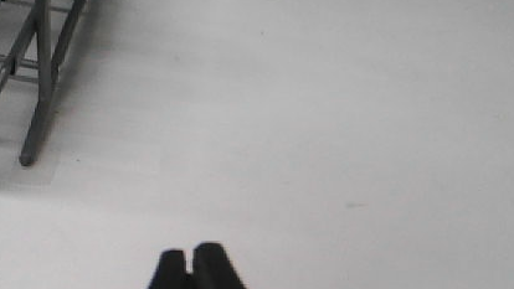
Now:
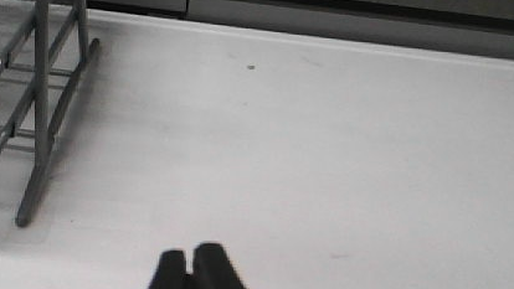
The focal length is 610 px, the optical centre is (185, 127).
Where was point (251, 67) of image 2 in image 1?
out of view
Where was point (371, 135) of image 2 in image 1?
[395, 70]
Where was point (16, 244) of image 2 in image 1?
[21, 185]
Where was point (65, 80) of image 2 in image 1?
[69, 2]
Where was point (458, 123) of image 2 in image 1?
[488, 57]
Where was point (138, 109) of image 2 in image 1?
[147, 37]
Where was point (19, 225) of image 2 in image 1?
[23, 164]
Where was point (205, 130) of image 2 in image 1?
[218, 62]
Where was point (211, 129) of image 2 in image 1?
[225, 60]
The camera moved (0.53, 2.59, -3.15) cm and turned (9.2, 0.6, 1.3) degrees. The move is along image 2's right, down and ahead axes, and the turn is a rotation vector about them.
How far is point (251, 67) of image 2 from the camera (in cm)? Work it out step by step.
In image 1: out of view, so can't triangulate
Depth ≈ 68.1 cm
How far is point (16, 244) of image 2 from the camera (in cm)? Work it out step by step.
In image 1: (21, 185)
Lens distortion: small
Without the rotation = (21, 185) rotated by (-9.2, -0.6, -1.3) degrees = (12, 291)
Parallax in y = 291 - 244 = 47 px
Pixels from centre = 291 - 127 = 164 px
Depth = (focal length × move down - pixels from centre × move ahead) / parallax = (610 × 2.59 - 164 × (-3.15)) / 47 = (1579.9 - (-516.6)) / 47 = 2096.5 / 47 = 44.6 cm
